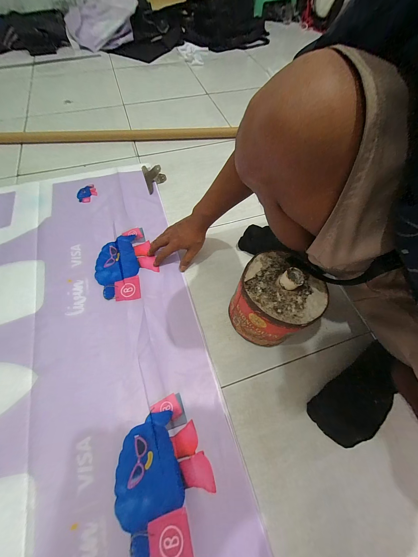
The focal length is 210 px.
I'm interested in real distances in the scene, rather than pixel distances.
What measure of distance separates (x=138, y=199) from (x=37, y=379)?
1.689 ft

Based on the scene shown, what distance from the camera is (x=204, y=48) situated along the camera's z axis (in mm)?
1262

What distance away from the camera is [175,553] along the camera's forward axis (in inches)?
11.91

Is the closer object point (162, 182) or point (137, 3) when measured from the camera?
point (162, 182)

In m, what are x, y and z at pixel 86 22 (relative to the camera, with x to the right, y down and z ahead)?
(-0.626, -1.310, 1.058)

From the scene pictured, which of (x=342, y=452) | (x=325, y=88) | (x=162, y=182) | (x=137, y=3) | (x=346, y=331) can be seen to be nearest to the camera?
(x=325, y=88)

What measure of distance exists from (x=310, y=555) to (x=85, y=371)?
469mm

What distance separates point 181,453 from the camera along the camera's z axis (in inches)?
14.04

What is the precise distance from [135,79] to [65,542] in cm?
159.2

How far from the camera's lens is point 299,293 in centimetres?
34.7

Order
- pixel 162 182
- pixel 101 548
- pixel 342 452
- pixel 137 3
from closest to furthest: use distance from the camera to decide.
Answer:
pixel 101 548
pixel 342 452
pixel 162 182
pixel 137 3

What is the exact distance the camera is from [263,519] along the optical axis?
32.7cm

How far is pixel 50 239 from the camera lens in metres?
0.543

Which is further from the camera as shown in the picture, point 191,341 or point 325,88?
point 191,341

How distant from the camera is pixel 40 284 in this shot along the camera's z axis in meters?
0.493

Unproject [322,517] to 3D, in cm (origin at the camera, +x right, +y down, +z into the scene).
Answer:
(18.1, 38.0, 32.9)

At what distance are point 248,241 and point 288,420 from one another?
41.1 cm

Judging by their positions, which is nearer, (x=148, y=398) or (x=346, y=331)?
(x=148, y=398)

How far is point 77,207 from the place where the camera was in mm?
605

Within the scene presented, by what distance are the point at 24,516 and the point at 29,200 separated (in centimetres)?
69.6

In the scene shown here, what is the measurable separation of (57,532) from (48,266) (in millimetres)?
479

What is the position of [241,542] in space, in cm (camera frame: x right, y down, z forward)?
(5.0, 40.1, 31.5)

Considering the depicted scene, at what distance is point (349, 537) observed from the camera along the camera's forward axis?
32.1 centimetres
